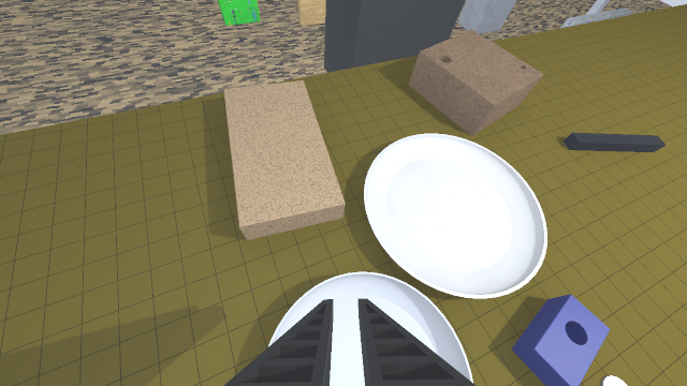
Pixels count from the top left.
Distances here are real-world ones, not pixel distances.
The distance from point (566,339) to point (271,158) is 30.0 centimetres.
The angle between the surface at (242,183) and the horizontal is 0 degrees.
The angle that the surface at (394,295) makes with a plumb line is 57 degrees.
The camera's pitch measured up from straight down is 31 degrees.
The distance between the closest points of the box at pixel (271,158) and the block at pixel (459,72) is 16.2 centimetres.
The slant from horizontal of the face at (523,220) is 23 degrees.
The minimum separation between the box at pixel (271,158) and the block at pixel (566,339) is 18.9 centimetres.
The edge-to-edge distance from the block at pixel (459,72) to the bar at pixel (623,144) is 7.9 centimetres.
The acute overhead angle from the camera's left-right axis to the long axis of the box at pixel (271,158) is 73 degrees.
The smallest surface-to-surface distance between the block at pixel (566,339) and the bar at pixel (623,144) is 22.5 centimetres.
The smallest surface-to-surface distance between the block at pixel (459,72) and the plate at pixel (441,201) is 3.3 centimetres.
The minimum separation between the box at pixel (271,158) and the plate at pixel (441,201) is 2.1 centimetres.
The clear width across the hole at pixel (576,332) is 1.8 centimetres.
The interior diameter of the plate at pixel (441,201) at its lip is 18.7 centimetres.
